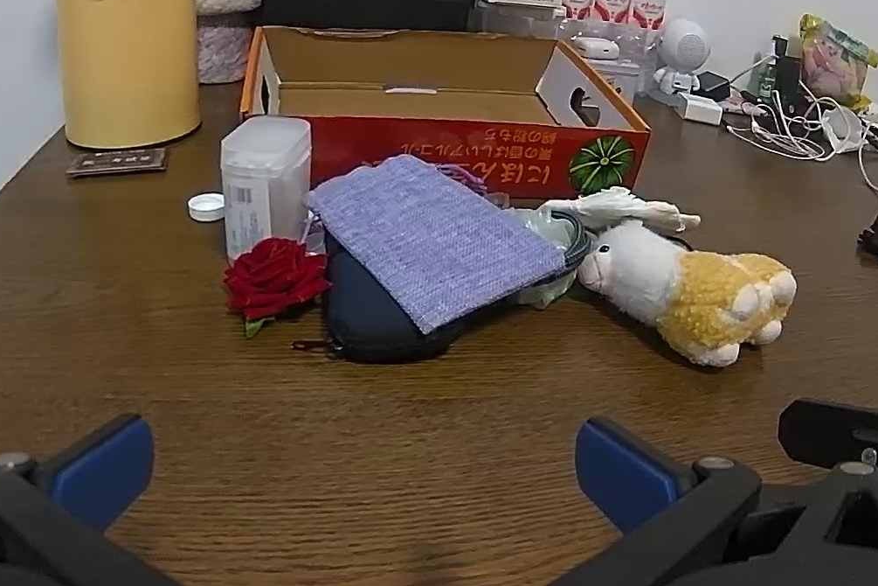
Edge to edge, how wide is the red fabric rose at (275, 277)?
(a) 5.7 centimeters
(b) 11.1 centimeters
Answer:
a
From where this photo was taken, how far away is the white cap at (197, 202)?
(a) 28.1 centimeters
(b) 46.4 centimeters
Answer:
b
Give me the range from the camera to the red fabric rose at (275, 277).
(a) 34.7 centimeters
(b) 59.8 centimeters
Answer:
a
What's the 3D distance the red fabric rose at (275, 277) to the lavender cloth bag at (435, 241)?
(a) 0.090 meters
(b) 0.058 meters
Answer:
a
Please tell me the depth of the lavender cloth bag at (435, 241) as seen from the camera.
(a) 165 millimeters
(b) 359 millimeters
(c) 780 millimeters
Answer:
b
